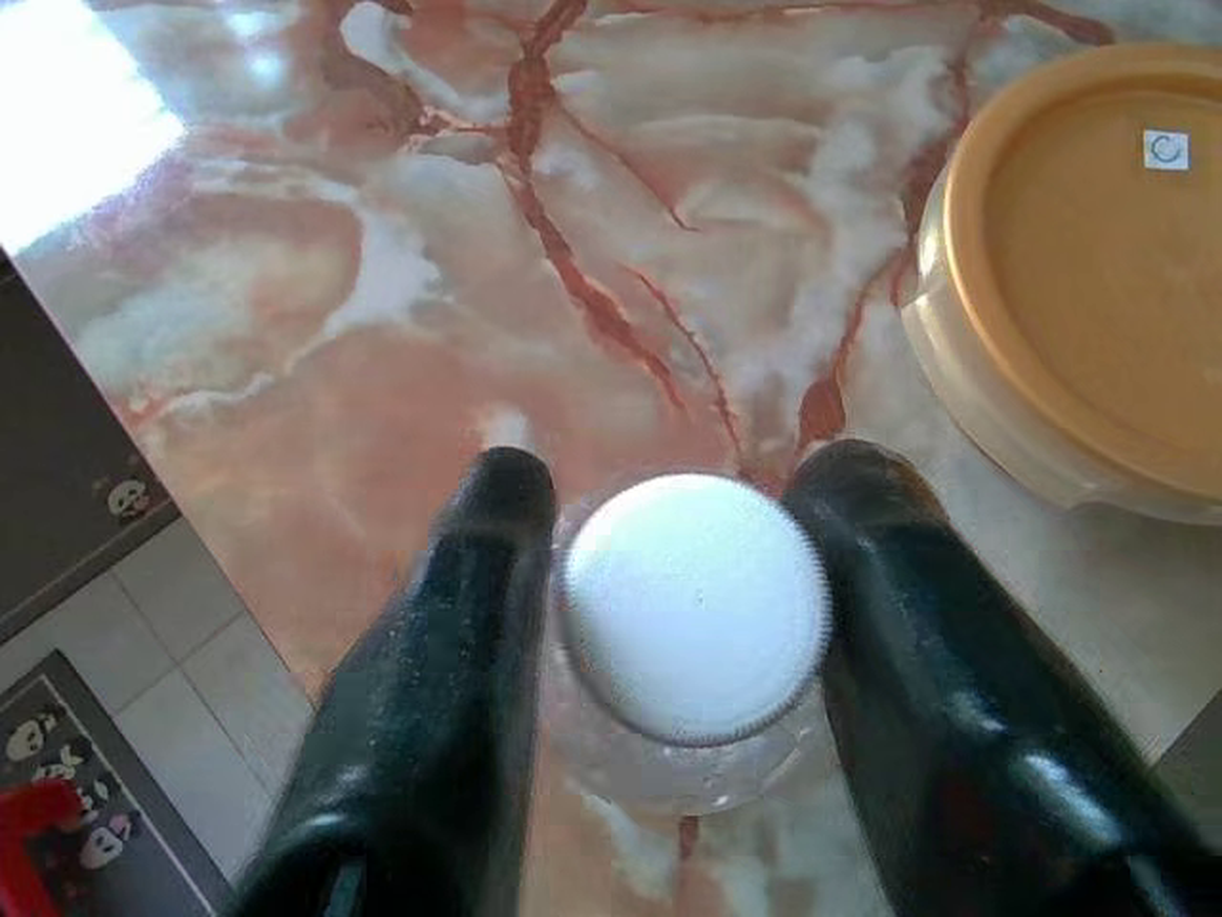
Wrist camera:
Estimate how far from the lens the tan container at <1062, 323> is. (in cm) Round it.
It's roughly 18 centimetres from the lens.

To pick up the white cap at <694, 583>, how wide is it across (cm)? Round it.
Close to 3 centimetres.

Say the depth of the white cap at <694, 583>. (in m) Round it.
The camera is 0.08 metres from the white cap at <694, 583>.

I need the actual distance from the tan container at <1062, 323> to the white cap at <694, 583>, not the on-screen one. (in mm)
That's roughly 147 millimetres.

